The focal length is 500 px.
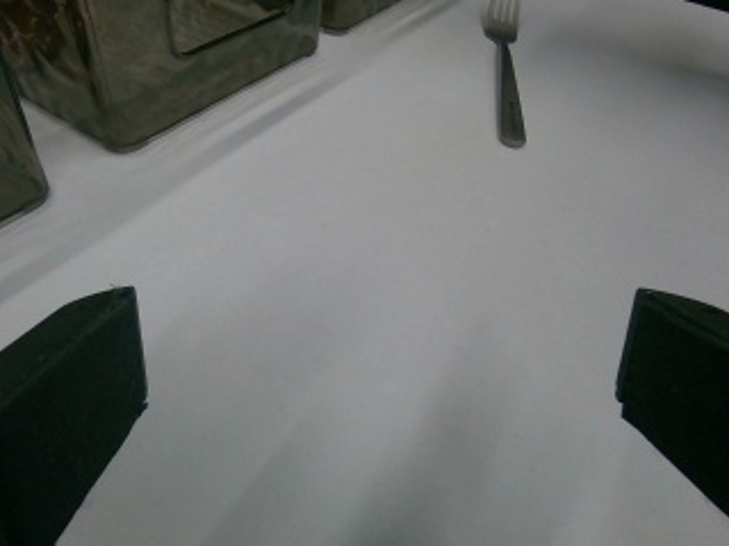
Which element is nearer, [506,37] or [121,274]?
[121,274]

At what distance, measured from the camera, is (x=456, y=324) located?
0.176m

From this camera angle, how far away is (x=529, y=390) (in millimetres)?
163

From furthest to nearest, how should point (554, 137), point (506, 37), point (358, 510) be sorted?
point (506, 37) → point (554, 137) → point (358, 510)

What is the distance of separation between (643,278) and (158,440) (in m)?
0.191

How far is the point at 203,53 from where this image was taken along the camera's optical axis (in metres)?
0.218

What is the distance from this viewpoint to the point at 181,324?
158 millimetres

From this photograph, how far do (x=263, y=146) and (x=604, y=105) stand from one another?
21.2 cm

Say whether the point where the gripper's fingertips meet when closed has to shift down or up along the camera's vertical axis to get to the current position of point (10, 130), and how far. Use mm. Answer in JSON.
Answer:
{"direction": "up", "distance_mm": 55}

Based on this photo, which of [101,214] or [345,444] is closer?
[345,444]

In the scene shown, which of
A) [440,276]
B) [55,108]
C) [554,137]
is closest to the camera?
[440,276]

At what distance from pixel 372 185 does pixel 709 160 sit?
196 millimetres

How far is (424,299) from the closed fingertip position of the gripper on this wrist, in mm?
70

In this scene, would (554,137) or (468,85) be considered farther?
(468,85)

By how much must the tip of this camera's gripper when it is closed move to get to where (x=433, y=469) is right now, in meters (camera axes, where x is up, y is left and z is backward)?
(-0.048, -0.016, -0.026)

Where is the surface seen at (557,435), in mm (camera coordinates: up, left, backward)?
(-50, -58, -153)

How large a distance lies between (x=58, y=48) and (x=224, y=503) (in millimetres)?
179

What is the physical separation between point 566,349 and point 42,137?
23.1cm

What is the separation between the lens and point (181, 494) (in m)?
0.124

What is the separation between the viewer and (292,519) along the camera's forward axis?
12.5 centimetres

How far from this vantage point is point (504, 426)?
0.153 metres

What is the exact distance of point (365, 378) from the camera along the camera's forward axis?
15.6cm

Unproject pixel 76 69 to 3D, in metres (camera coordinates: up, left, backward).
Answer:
(0.080, 0.112, -0.186)

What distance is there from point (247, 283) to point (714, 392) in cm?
13.7

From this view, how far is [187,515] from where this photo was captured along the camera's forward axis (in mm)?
121

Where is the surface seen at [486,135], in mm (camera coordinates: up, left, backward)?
(72, -63, -263)

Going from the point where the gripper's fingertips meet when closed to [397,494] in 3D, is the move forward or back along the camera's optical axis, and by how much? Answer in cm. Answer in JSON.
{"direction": "forward", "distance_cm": 2.0}
